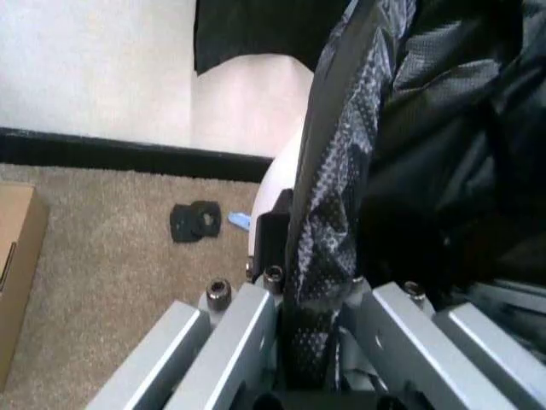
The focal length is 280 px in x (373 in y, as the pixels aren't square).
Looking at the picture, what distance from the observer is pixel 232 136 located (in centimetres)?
50.8

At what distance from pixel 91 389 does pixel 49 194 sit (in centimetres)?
24.3

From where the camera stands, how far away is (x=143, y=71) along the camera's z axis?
397 mm

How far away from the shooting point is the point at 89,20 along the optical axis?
13.38 inches

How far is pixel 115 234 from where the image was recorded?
1.429ft

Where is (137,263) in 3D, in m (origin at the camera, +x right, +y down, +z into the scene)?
(-0.208, 0.066, 0.427)

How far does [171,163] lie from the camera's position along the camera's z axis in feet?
1.66

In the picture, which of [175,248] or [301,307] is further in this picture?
[175,248]

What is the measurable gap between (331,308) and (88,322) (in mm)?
400

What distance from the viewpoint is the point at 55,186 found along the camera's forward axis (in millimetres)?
438

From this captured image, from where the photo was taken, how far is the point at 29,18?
32.6 centimetres

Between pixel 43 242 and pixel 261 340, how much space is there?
455mm

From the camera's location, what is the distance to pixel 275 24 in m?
0.38

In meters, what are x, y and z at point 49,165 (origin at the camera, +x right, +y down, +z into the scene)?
(-0.365, -0.051, 0.449)

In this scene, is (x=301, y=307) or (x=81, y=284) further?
(x=81, y=284)

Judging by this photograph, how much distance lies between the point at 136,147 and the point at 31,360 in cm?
26.4

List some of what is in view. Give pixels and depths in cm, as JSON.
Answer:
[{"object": "garbage bag", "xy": [329, 214], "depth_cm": 8.3}]

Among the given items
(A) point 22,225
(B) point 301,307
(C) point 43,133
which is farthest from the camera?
(C) point 43,133
